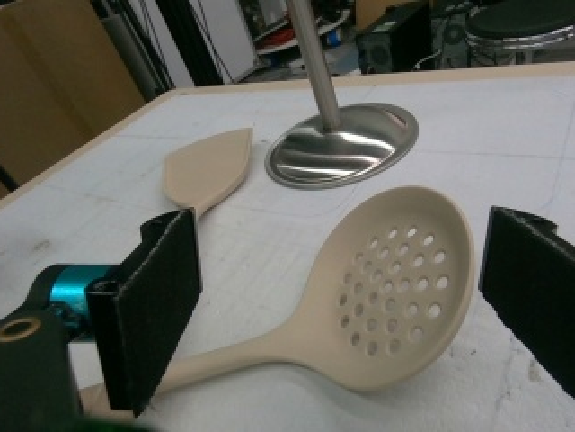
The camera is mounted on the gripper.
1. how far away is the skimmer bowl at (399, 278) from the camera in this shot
About 18.4 cm.
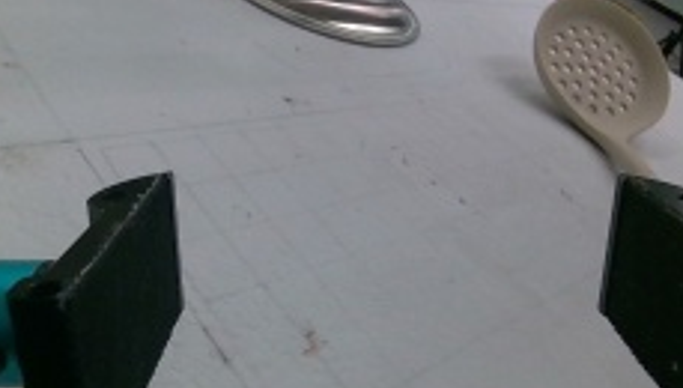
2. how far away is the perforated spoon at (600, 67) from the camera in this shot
About 43.1 cm.
